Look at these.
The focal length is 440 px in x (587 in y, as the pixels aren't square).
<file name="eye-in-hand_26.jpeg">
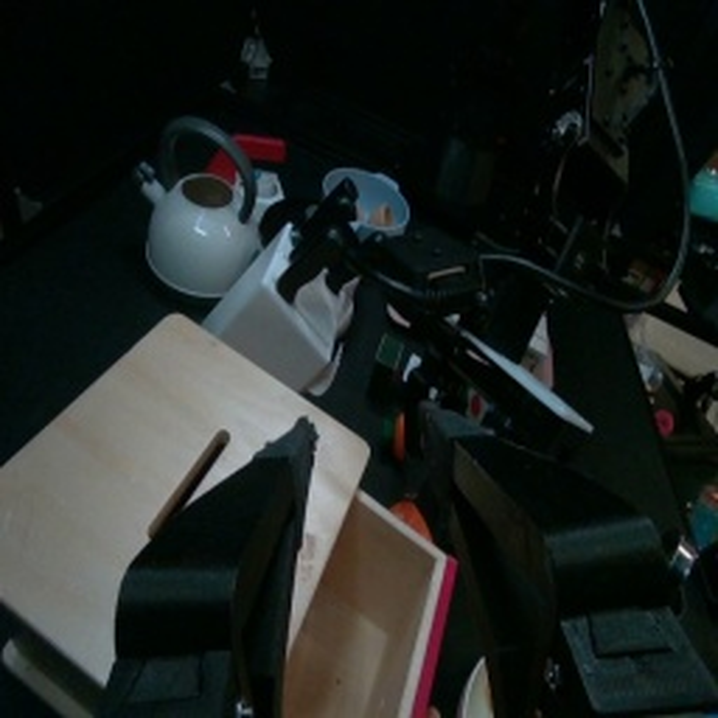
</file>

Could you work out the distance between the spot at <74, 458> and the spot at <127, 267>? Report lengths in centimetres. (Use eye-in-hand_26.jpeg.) 26.2 centimeters
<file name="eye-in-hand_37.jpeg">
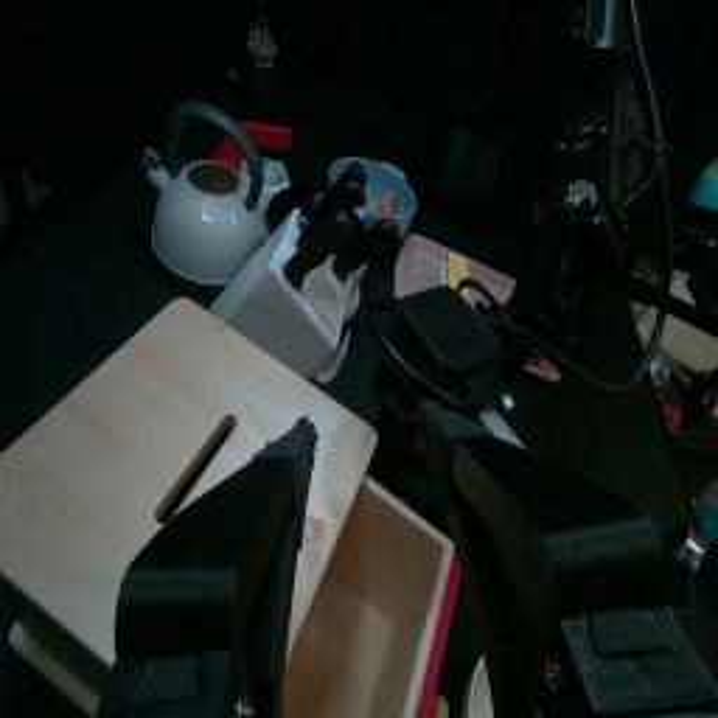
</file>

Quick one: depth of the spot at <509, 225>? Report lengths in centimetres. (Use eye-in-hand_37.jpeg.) 63.0 centimeters
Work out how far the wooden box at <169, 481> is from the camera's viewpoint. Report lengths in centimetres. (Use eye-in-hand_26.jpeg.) 20.3 centimeters
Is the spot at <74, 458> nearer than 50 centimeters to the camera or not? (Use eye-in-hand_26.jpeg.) yes
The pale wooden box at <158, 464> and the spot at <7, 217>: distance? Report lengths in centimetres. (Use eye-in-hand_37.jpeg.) 31.6 centimeters
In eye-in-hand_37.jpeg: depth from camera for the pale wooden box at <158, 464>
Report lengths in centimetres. 20.0 centimeters
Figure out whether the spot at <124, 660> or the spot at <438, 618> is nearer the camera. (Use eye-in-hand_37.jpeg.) the spot at <124, 660>
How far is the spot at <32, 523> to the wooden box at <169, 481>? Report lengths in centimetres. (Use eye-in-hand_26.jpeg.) 5.3 centimeters
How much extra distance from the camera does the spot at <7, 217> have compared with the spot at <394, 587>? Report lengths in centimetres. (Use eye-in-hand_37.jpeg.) 12.8 centimeters
